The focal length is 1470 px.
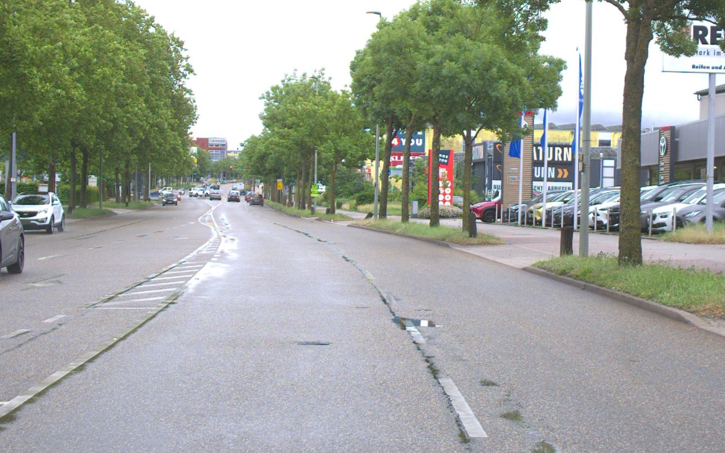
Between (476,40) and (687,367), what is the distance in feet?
97.6

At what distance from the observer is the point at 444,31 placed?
51.0m

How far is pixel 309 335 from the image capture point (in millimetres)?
16602

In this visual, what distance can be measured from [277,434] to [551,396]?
114 inches

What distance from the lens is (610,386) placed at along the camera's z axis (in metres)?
12.3

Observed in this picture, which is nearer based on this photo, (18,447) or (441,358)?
(18,447)

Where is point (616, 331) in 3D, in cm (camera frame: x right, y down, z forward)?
(293, 120, 1697)

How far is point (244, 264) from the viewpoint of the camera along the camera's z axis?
32.5 metres

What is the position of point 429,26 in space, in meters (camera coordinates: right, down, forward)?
(2.07, -6.10, 44.96)

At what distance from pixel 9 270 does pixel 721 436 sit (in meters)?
18.4

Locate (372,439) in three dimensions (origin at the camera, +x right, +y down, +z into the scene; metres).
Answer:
(0.07, 1.38, 9.59)

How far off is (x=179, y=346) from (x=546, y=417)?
5.80 m

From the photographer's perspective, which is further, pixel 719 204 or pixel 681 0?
pixel 719 204

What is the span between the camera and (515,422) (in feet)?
33.2

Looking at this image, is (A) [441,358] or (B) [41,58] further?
(B) [41,58]

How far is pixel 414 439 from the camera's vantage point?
954 centimetres

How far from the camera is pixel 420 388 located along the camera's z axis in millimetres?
12155

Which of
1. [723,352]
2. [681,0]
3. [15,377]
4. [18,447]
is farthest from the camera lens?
[681,0]

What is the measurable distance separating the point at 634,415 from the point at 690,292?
922 centimetres

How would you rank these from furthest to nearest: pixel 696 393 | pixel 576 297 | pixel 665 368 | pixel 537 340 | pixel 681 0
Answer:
pixel 681 0 → pixel 576 297 → pixel 537 340 → pixel 665 368 → pixel 696 393

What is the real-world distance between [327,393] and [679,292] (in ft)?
30.5

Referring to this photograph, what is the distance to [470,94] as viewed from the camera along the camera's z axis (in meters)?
41.3

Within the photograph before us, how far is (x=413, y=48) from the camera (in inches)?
1704
